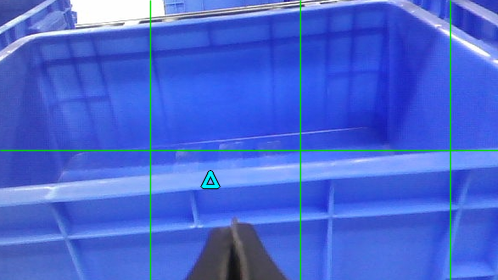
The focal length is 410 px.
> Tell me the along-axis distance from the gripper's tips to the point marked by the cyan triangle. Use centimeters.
8.2
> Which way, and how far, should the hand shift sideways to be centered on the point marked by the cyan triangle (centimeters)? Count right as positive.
-0.8
